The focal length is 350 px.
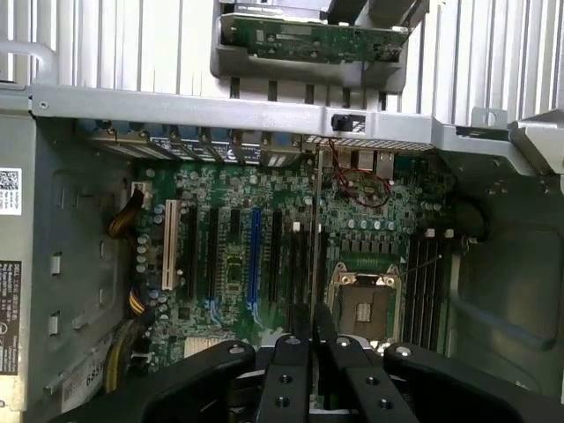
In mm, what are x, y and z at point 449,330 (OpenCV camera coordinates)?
(180, 123, 368)

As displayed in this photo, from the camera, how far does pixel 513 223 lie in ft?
0.934

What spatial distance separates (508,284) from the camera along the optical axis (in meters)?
0.288

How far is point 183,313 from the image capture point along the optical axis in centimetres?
34.6

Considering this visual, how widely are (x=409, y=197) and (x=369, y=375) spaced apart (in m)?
0.302

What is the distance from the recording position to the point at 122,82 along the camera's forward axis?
0.349 meters

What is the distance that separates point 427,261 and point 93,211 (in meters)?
0.319

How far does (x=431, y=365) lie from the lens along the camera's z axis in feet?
0.306

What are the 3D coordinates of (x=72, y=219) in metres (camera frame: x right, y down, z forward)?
(-0.143, 0.003, 0.235)

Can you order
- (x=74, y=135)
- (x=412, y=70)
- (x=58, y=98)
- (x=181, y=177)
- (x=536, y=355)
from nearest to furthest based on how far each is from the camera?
1. (x=58, y=98)
2. (x=74, y=135)
3. (x=536, y=355)
4. (x=181, y=177)
5. (x=412, y=70)

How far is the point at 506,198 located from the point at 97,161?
0.335 m

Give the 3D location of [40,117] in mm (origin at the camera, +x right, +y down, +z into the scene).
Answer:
(-135, -55, 191)

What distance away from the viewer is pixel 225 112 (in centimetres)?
19.4

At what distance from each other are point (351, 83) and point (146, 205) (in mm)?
246

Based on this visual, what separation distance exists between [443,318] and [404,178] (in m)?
0.156

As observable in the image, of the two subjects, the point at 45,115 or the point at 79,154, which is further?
the point at 79,154

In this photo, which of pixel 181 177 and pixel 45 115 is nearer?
pixel 45 115

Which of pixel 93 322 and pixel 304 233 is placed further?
pixel 304 233

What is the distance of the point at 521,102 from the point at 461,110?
7.3cm

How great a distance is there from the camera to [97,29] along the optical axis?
1.133ft

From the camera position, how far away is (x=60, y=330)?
229 mm

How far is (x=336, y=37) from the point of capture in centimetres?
30.0

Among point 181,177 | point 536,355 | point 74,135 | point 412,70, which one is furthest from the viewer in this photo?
point 412,70
